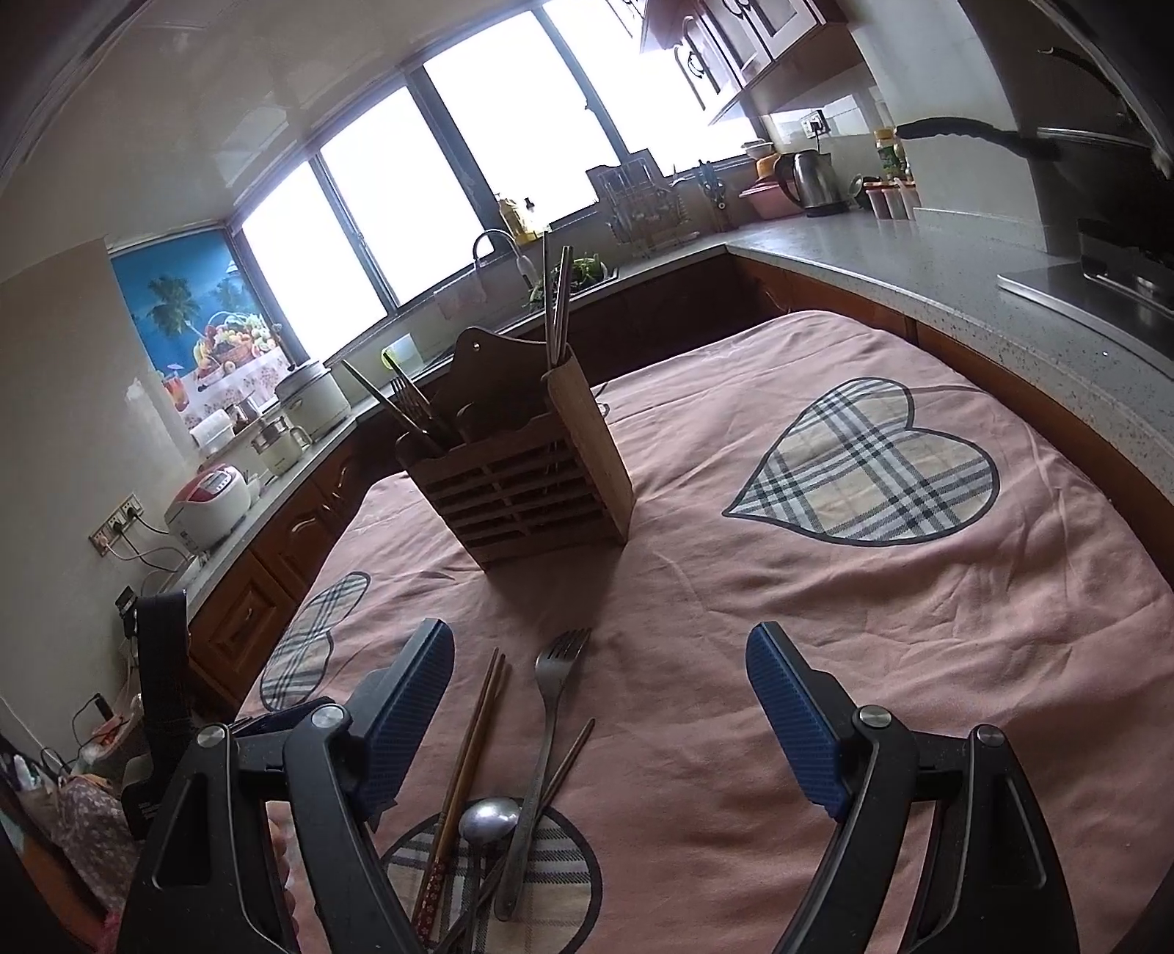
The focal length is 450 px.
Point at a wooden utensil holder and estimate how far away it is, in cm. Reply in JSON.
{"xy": [544, 485], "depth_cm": 32.4}
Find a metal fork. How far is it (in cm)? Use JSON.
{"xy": [556, 664], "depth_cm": 25.4}
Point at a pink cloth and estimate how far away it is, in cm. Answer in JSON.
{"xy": [698, 829], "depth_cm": 15.3}
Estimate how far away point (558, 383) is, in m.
0.29
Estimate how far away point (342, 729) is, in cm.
7.0
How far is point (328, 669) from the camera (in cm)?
36.0
